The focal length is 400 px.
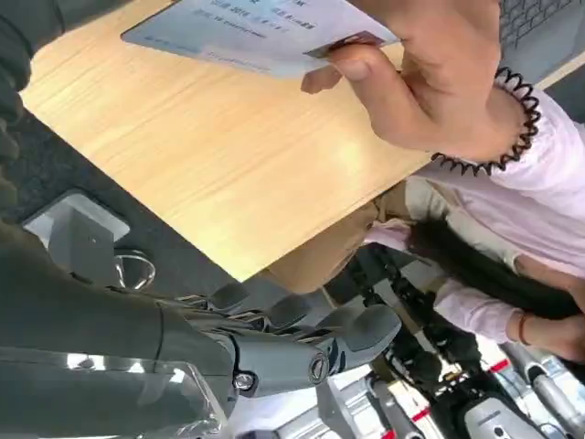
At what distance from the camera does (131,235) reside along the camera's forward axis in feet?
4.856

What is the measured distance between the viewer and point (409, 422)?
1.607 m

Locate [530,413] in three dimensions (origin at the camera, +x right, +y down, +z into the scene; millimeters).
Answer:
(971, 794, 1626)

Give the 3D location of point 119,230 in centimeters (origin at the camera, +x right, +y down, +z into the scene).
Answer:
(-62.4, 4.1, 140.1)

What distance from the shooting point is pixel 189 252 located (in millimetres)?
1712

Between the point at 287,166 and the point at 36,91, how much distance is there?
28.6 cm

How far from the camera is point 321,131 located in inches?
19.22

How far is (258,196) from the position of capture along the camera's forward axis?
0.521 metres

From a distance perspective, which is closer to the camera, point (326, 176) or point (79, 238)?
point (326, 176)

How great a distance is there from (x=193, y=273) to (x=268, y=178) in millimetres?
1433

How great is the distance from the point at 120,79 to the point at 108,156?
81 mm

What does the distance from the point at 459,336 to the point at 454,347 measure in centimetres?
6.0

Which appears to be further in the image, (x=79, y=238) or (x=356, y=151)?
(x=79, y=238)

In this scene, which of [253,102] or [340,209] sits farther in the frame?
[340,209]

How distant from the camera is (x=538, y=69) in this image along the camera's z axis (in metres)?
0.573

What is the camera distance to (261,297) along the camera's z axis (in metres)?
2.243

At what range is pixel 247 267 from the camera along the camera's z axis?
63.0 cm
